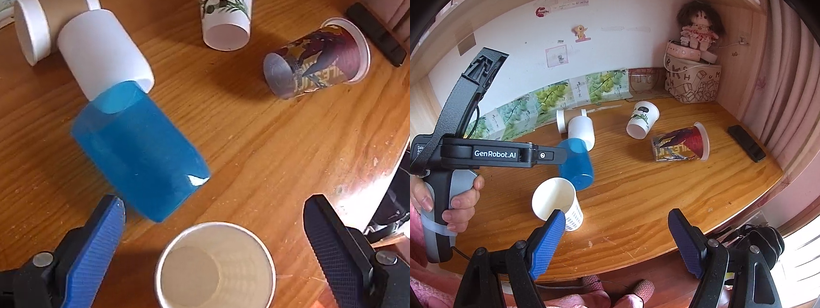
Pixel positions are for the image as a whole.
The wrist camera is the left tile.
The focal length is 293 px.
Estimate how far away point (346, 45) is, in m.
0.307
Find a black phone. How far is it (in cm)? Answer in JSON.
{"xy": [377, 32], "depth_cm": 48.5}
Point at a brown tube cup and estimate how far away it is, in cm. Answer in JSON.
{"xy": [44, 23], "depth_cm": 22.7}
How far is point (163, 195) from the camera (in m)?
0.204
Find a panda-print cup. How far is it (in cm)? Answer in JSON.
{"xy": [225, 8], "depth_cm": 30.4}
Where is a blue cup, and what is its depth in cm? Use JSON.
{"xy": [139, 156], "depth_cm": 20.6}
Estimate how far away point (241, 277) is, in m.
0.190
